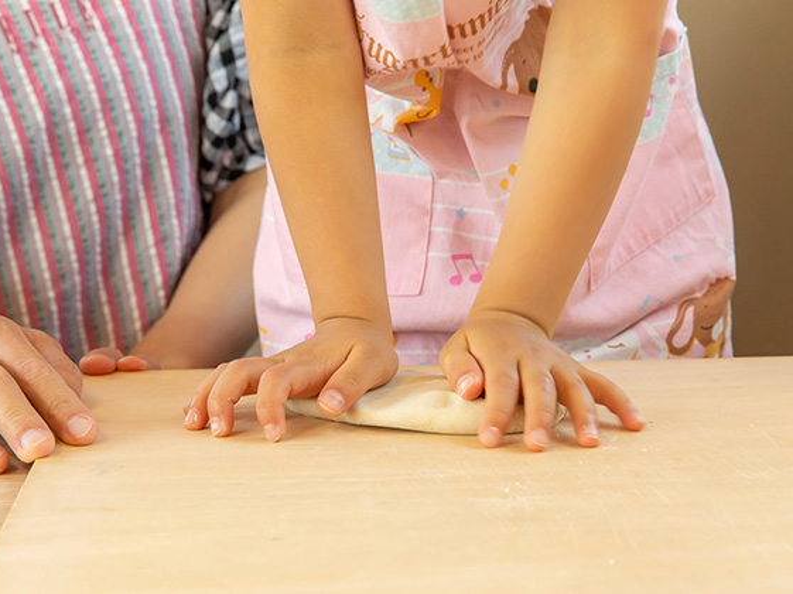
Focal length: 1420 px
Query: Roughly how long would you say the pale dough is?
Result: 15.5 centimetres.
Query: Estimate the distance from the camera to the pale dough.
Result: 78.9 centimetres.
